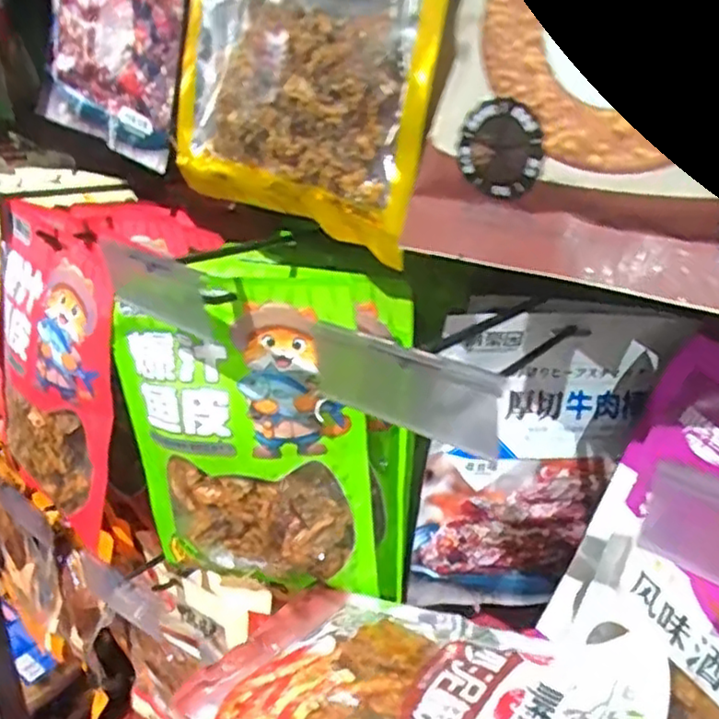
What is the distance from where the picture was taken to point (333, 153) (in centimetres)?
37.8

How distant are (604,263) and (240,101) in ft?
0.796

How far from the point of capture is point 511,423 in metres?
0.493

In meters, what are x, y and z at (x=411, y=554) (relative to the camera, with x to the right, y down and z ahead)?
(0.041, 0.155, 0.549)

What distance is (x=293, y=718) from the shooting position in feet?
1.274

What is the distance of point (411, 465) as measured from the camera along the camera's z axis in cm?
51.8

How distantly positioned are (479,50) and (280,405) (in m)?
0.267

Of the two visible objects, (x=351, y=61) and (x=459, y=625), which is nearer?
(x=351, y=61)

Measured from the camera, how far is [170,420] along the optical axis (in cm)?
50.6

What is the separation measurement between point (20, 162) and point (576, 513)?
654 mm

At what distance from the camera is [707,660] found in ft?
1.198

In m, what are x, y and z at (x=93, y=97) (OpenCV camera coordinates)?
(-0.197, -0.194, 0.503)

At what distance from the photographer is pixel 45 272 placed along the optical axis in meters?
0.541

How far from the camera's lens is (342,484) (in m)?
0.502

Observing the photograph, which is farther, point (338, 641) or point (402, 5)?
point (338, 641)

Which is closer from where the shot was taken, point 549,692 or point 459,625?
point 549,692

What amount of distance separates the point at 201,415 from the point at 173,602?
0.865 feet

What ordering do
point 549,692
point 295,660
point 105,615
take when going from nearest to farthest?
point 549,692
point 295,660
point 105,615

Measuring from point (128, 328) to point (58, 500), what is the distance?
21.3 centimetres

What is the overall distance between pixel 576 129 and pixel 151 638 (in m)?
0.618

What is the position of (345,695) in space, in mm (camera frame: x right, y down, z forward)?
(-8, 194, 400)

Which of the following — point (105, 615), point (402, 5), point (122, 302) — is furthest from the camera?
point (105, 615)

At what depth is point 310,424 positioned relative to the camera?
47.8cm
